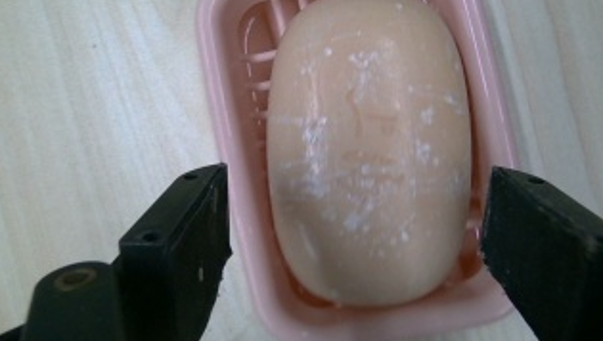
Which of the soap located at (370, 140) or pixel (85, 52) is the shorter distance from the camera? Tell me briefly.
The soap located at (370, 140), it seems.
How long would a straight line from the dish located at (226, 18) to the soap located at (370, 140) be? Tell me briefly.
Roughly 5.7 centimeters.
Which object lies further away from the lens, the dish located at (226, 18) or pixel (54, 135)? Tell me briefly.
I'd go with pixel (54, 135).
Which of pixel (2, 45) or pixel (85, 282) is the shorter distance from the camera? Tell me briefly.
Pixel (85, 282), it seems.
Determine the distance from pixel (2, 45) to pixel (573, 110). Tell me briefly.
Around 21.8 centimeters.
